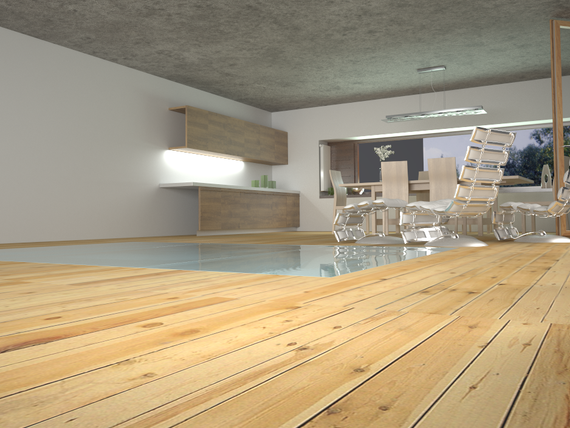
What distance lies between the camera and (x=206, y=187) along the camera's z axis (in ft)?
27.0

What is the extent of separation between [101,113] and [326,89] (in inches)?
149

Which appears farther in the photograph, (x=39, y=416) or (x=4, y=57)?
(x=4, y=57)

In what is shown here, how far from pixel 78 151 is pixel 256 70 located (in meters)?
2.78

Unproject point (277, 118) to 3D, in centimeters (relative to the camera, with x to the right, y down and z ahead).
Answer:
(-16, -197, 1103)

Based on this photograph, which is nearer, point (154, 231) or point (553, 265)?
point (553, 265)

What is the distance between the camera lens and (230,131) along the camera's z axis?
9.19 m

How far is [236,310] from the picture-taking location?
4.79 ft

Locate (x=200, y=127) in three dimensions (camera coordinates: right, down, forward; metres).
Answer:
(-1.34, -1.37, 8.52)

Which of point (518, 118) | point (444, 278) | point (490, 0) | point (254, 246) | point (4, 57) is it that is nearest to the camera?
point (444, 278)

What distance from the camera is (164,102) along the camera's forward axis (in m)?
8.36

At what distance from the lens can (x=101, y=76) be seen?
7.29 metres

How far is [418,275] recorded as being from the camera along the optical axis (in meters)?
2.31

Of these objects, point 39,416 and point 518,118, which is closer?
point 39,416

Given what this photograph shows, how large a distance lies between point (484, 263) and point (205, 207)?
5.82 m

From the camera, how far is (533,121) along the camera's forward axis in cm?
868

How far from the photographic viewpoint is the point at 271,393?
30.4 inches

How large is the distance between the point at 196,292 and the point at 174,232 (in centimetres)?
686

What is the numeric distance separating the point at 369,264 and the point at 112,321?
5.86ft

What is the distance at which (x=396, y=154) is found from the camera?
1019 cm

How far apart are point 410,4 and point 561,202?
97.5 inches

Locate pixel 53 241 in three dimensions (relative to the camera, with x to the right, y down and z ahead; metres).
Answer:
(-2.77, 0.33, 6.50)

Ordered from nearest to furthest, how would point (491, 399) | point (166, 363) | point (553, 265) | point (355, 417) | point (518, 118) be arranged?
point (355, 417), point (491, 399), point (166, 363), point (553, 265), point (518, 118)
